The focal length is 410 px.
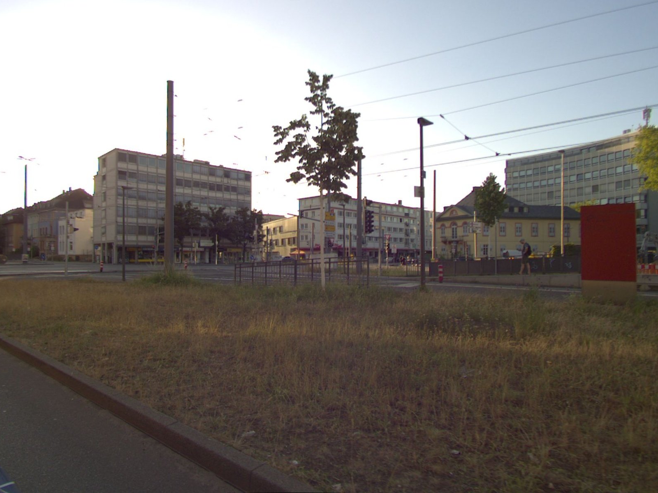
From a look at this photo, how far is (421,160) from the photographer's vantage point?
36.8 ft

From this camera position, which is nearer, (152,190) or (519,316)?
(519,316)

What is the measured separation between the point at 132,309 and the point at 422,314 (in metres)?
7.08

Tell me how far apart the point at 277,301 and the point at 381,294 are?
2811 mm

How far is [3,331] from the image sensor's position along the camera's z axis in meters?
6.81

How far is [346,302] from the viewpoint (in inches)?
375

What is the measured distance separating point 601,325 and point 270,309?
6.27 metres

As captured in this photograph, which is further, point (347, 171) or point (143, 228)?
point (143, 228)

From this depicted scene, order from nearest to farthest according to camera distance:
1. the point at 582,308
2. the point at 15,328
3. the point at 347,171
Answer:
1. the point at 15,328
2. the point at 582,308
3. the point at 347,171

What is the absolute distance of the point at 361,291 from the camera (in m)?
10.8

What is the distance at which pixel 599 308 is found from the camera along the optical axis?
326 inches

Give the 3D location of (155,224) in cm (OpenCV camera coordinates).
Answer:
(-3198, -394, 7328)

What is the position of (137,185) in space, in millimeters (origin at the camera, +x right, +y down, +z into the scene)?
(-34164, -10714, 70972)

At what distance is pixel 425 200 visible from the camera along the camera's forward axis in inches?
443

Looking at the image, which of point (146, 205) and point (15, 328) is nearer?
point (15, 328)

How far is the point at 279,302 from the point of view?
9882 mm

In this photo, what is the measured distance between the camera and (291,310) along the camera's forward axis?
922cm

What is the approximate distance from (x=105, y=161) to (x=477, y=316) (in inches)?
3103

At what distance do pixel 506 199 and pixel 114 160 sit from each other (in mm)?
66424

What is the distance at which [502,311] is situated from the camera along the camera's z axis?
779 centimetres

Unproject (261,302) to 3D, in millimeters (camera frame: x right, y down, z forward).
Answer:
(-1728, 1379, 10304)

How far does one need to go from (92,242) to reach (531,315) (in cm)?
8373

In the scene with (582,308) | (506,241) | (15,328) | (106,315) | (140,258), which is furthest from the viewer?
(506,241)
